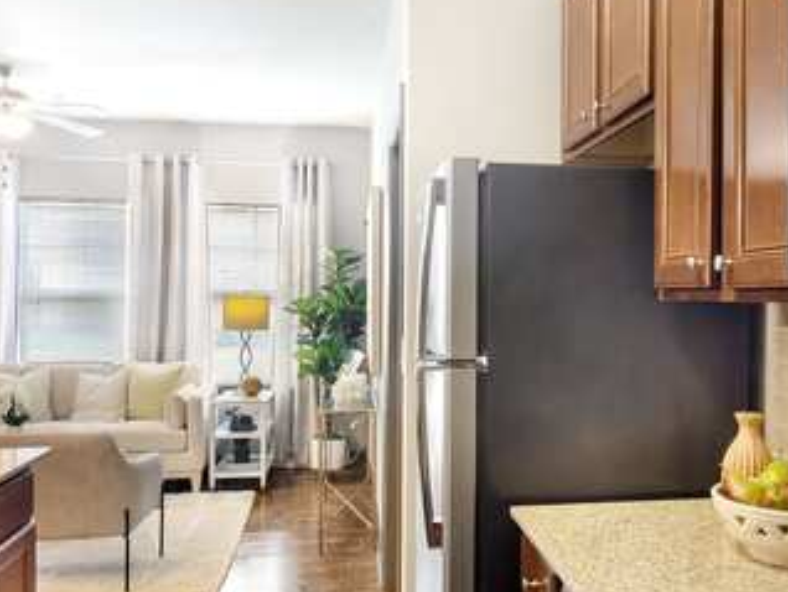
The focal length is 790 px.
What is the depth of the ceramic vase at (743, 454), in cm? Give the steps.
Edges: (754, 411), (732, 488)
True size ≈ 16.1 cm
Size in pixels = √((754 − 732)² + (488 − 411)²) = 80 px
Distance = focal length × true size ÷ size in pixels = 790 × 16.1 ÷ 80 = 159.0 cm
